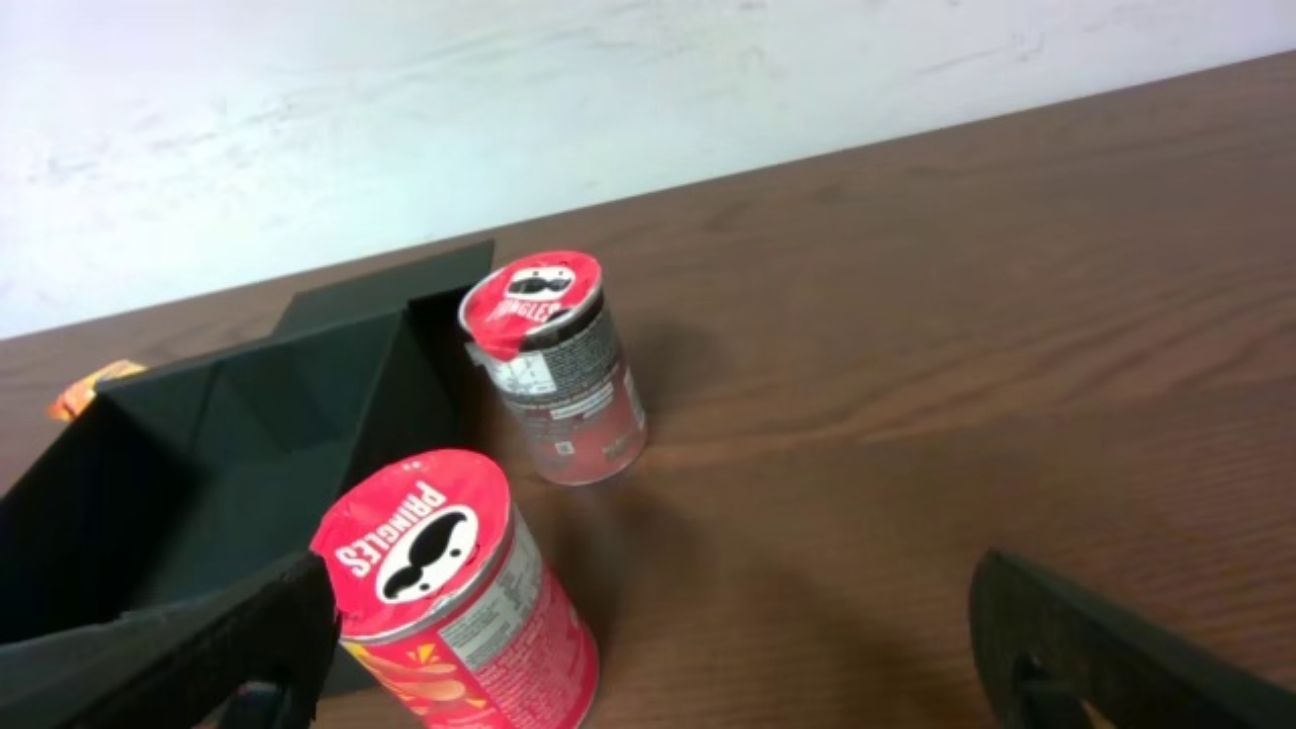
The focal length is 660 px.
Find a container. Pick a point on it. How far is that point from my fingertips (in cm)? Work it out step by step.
Where the fingertips would meet: pixel (640, 602), depth ≈ 9.5 cm
Container: pixel (466, 630), depth ≈ 18.9 cm
Forward = object depth − fingertip depth = 18.9 − 9.5 = 9.4 cm
Right of the fingertips ≈ -5.0 cm
Down from the fingertips ≈ 4.3 cm
Total distance = √(forward² + right² + down²) = √(9.4² + (-5.0)² + 4.3²) = 11.5 cm
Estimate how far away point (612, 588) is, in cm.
28.7
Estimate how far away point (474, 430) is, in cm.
39.5
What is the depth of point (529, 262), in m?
0.325
